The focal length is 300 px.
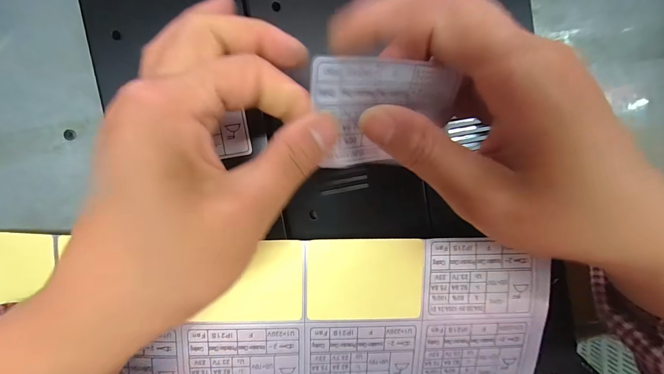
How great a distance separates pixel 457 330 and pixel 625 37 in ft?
0.87

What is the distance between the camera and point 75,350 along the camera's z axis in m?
0.10

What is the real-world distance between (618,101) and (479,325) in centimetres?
21.5

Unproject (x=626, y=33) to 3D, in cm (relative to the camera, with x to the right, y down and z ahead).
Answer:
(23.4, -12.2, 23.8)

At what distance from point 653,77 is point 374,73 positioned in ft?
0.87

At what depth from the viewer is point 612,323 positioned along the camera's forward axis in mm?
173

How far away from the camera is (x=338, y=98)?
134 millimetres

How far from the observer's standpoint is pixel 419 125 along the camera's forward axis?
0.405 ft

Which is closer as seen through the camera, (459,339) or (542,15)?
(459,339)

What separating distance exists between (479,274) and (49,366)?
0.20 meters

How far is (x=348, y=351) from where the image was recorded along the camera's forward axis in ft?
0.61

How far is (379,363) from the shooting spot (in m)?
0.19

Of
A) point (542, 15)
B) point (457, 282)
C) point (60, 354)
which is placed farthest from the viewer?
point (542, 15)

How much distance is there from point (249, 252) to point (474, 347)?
167mm

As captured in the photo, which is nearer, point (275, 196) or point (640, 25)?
point (275, 196)

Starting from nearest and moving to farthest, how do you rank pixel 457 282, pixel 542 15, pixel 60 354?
pixel 60 354 → pixel 457 282 → pixel 542 15

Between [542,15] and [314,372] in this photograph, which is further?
[542,15]

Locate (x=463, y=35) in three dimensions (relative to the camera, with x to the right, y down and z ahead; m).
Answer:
(0.041, -0.047, 0.093)

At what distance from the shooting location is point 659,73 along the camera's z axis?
0.24 m

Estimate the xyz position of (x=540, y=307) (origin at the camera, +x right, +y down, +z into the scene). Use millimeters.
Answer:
(133, 77, 192)

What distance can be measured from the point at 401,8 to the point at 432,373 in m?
0.21

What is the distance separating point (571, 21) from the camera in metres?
0.23

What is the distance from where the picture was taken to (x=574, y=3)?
0.754 ft
